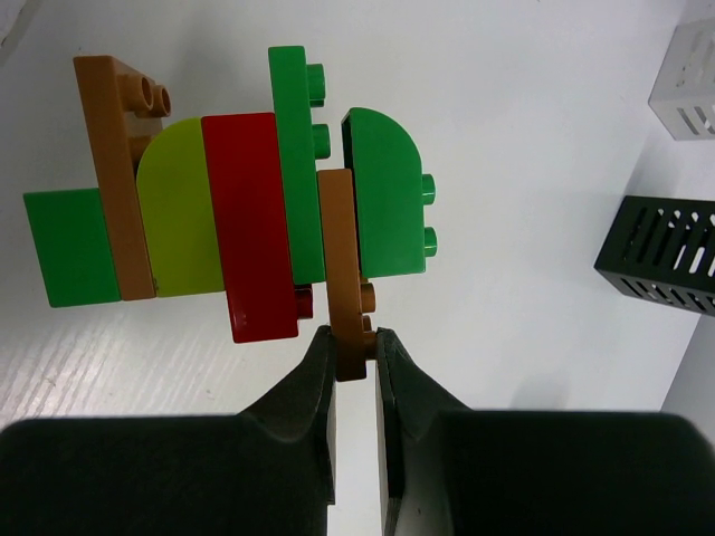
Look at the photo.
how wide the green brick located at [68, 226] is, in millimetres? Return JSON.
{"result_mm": 19}
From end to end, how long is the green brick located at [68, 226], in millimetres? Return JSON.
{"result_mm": 31}
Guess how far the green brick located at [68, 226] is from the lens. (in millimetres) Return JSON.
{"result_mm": 116}
